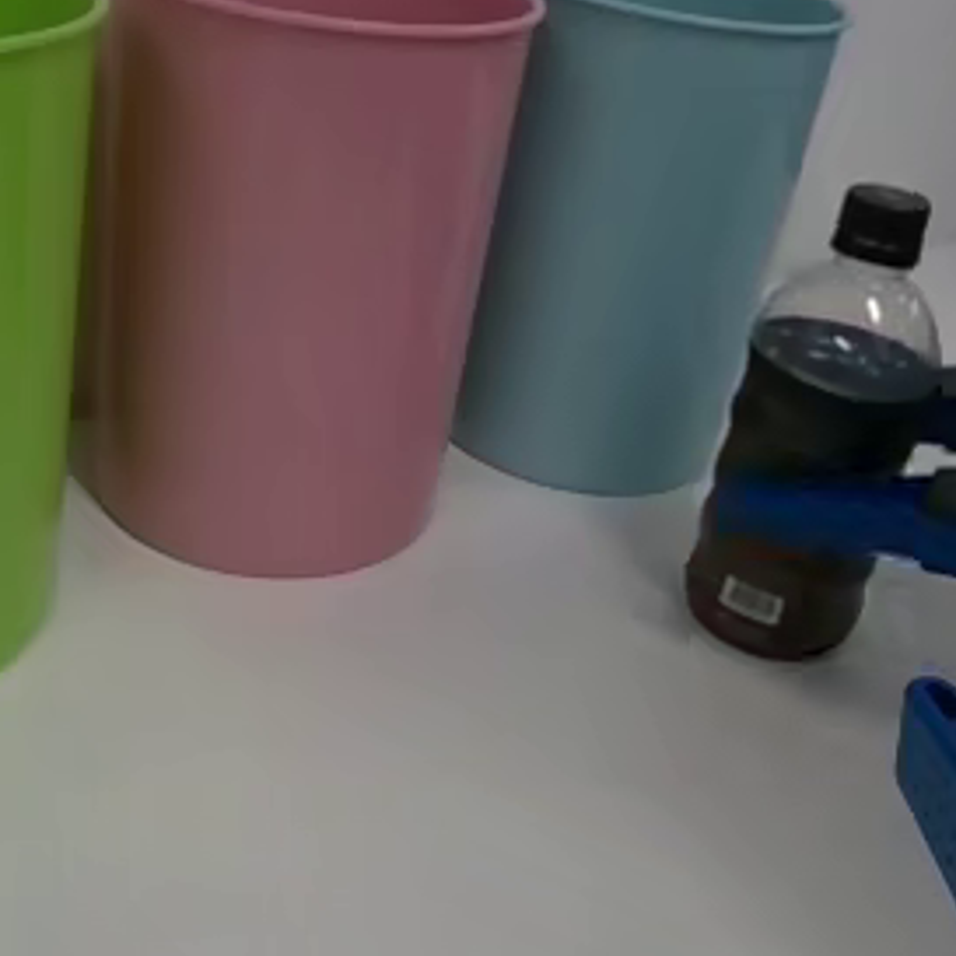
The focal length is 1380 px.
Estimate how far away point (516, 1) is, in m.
0.517
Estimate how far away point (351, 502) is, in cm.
50.4
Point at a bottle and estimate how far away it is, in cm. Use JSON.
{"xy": [849, 362], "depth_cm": 44.9}
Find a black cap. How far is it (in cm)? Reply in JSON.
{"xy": [873, 222], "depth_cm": 46.7}
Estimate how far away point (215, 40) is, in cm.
43.6
